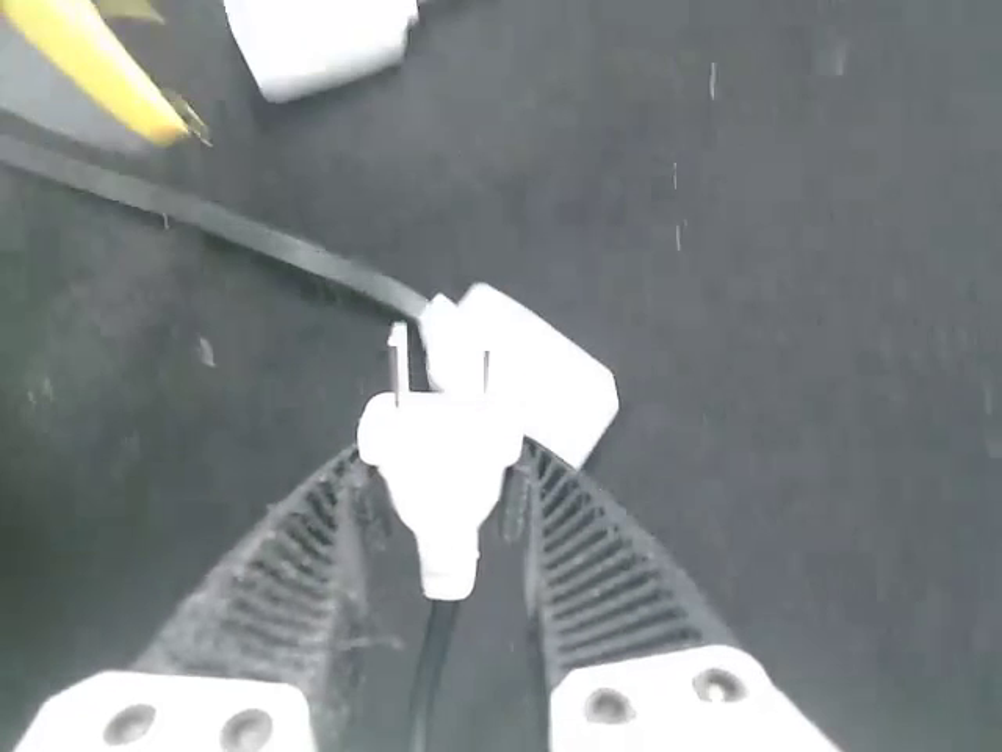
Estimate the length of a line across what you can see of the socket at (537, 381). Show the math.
Actual size ≈ 6.1 cm
Opposite edges: (422, 312), (608, 424)
Size in the image = sqrt((608 - 422)^2 + (424 - 312)^2) = 217 px
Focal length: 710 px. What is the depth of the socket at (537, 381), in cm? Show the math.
Distance = focal length * actual size / size in the image = 710 * 6.1 / 217 = 20.0 cm
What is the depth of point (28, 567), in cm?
18.2
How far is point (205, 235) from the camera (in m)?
0.210
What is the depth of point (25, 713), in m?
0.174
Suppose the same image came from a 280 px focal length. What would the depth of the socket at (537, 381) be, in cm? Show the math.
Distance = focal length * actual size / size in the image = 280 * 6.1 / 217 = 7.9 cm
